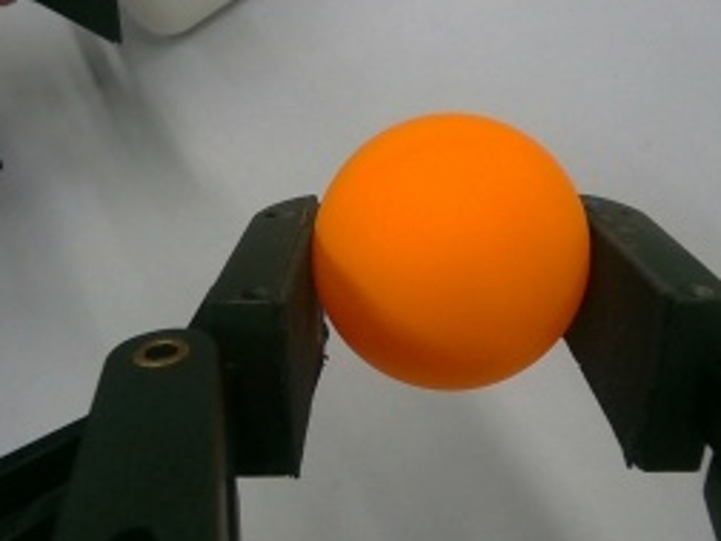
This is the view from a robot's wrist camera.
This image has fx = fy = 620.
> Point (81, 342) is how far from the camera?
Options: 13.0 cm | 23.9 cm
23.9 cm
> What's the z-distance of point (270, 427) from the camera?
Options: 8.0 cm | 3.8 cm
8.0 cm
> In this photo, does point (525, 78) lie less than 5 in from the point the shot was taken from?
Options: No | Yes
No
